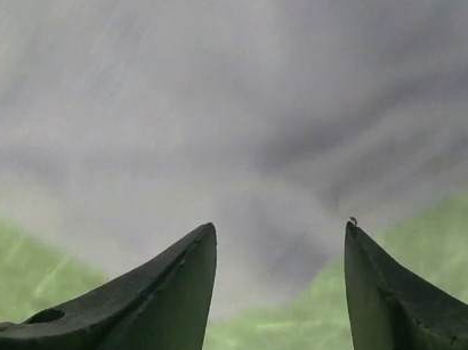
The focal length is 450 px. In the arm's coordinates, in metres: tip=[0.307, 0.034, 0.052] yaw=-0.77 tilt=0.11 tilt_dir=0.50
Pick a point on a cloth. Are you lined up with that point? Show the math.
Cloth: pixel (144, 73)
Going straight down, the gripper lands at: (278, 146)
Offset right in the image ≈ -0.046 m
Offset up in the image ≈ 0.035 m
Image right, in the arm's axes = (cos(yaw), sin(yaw)) = (cos(-0.77), sin(-0.77)) = (0.718, -0.696)
Image up, in the arm's axes = (-sin(yaw), cos(yaw)) = (0.696, 0.718)
Move = offset right × image right + offset up × image up = -0.046 × (0.718, -0.696) + 0.035 × (0.696, 0.718) = (-0.009, 0.057) m
New position = tip + move = (0.307, 0.034) + (-0.009, 0.057) = (0.298, 0.091) m
Distance to move = √((-0.009)² + 0.057²) = 0.058 m
Lined up (within 0.02 m)? 0.058 ≥ 0.02, so no
